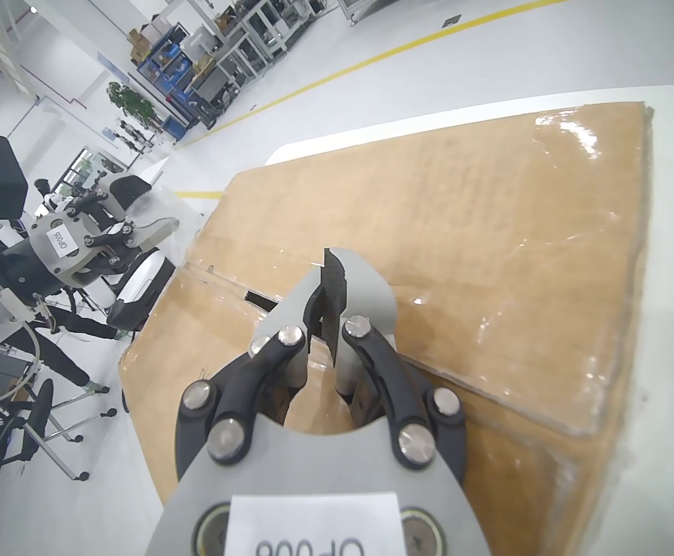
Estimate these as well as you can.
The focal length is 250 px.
distance from camera to the spot at column 505, row 97?
Answer:
About 108.5 centimetres.
Identify the one closer to the camera: the spot at column 67, row 98 or the box @ column 474, row 220.
Answer:
The box @ column 474, row 220.
Are the camera and the spot at column 478, row 172 more than 20 centimetres apart? Write 1 for yes and 0 for no.
Answer:
0
So how far away from us is the spot at column 127, row 316 in this picture?
Answer:
About 168.1 centimetres.
